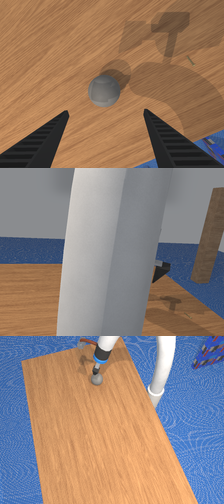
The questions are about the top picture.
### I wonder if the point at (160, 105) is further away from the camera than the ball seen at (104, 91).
yep

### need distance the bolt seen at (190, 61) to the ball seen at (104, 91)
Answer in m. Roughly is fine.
approx. 0.19 m

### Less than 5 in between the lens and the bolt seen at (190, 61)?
nope

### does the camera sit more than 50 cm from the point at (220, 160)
yep

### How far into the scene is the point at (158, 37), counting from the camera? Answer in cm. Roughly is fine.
approx. 21 cm

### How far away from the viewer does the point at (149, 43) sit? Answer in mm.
approx. 211 mm

